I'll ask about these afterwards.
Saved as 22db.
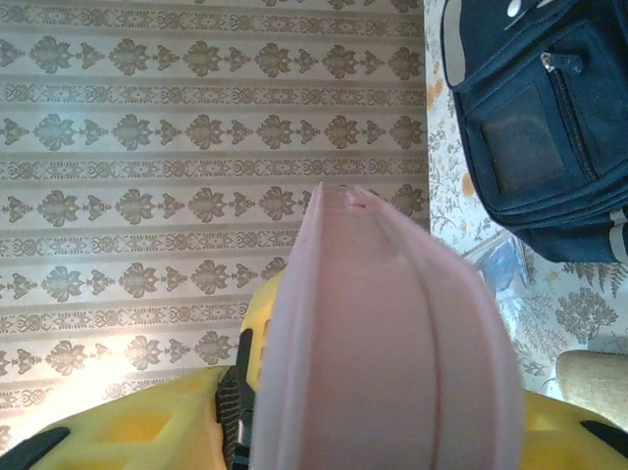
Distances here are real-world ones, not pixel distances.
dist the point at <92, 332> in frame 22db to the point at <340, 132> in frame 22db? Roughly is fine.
24 inches
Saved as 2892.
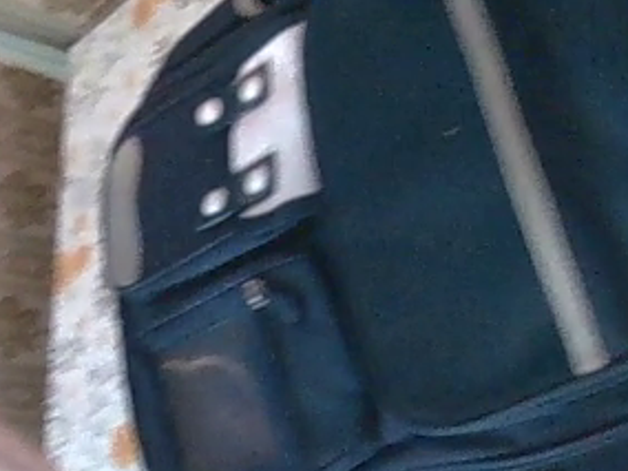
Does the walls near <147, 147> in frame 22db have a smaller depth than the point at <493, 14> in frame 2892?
no
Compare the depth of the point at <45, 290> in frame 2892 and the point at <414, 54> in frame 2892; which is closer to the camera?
the point at <414, 54> in frame 2892
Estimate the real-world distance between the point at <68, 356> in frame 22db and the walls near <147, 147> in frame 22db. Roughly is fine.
17 inches
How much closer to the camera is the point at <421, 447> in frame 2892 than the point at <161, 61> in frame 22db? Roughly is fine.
13 inches
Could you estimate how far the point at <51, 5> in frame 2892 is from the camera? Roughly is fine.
36 inches
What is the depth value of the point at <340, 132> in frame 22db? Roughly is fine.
31 inches
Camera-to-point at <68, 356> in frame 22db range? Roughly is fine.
28 inches
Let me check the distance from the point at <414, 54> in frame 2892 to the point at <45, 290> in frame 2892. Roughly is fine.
25 inches
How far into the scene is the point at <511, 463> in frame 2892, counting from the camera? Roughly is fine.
15 inches
